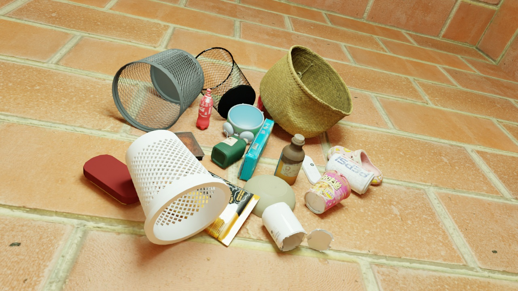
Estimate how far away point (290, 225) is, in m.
0.86
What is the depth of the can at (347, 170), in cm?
114.3
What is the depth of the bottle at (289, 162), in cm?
106.5
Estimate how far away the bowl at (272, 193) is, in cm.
100.6
